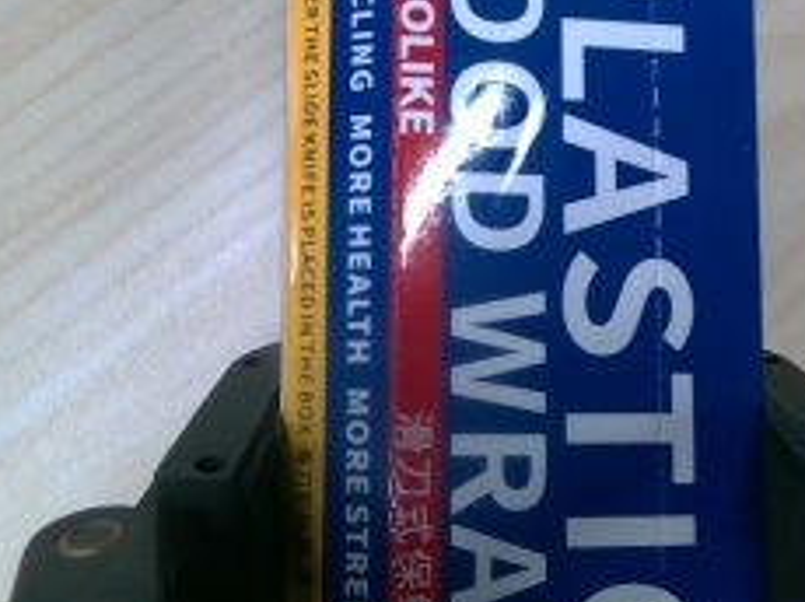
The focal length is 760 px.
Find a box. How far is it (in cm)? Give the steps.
Pixel: (523, 327)
Endpoints: (285, 346), (757, 346)
Apparent size = 757 - 285 = 472 px
Physical size ≈ 5.6 cm
Distance = focal length × physical size / apparent size = 760 × 5.6 / 472 = 9.0 cm
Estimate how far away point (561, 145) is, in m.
0.09
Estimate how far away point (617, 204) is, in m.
0.09
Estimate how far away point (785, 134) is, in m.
0.15
